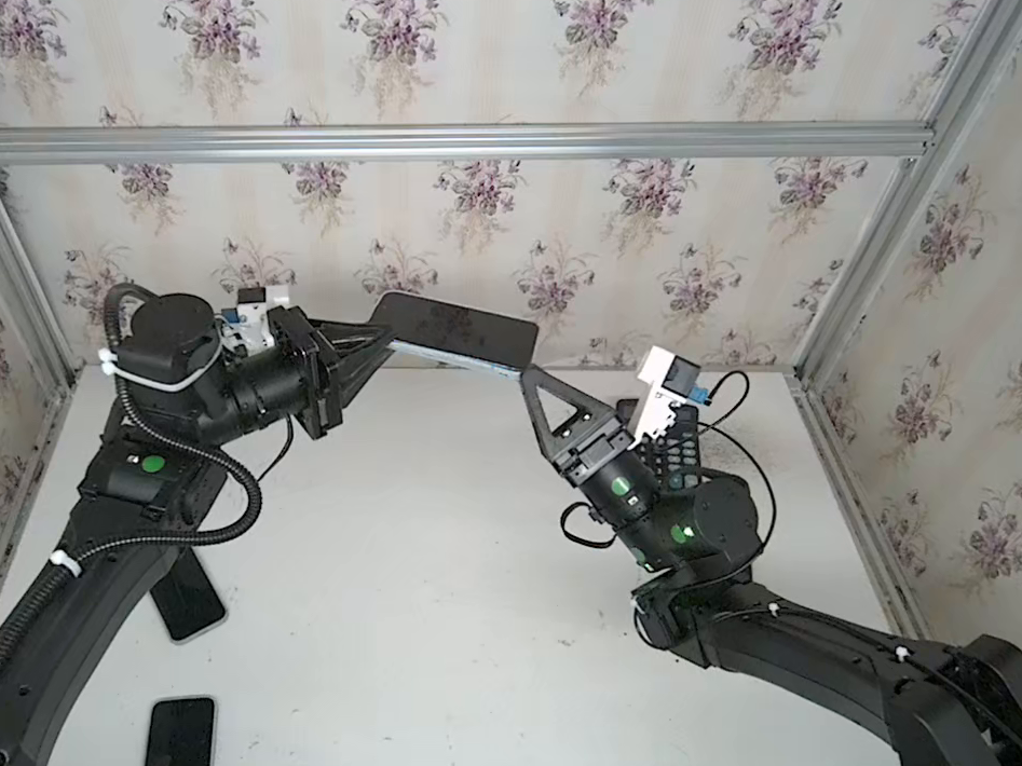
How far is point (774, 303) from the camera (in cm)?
121.5
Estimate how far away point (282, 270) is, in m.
1.168
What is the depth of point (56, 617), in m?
0.463
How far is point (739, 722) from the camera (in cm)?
84.7
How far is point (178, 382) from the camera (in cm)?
53.2
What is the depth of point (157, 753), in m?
0.849
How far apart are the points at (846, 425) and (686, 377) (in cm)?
70.0
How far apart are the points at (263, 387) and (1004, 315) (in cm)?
84.0
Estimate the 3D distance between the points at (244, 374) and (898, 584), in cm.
93.2
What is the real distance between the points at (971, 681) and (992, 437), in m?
0.563
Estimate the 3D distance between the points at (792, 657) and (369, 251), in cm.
80.5
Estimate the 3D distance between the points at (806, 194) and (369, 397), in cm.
76.9
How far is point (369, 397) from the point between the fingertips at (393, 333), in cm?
6.1
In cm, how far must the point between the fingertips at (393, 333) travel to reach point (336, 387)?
8.3
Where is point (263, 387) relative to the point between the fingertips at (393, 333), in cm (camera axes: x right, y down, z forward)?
-9.8, 5.2, -7.3
